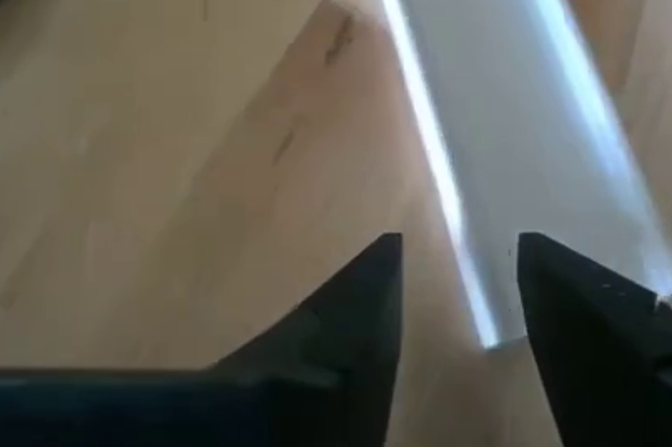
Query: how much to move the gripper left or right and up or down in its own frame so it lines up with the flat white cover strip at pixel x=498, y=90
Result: right 1.5 cm, then up 2.3 cm
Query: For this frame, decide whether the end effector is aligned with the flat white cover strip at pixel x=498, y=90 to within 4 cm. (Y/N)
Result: Y
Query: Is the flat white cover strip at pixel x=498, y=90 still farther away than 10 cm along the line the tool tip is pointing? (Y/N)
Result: N
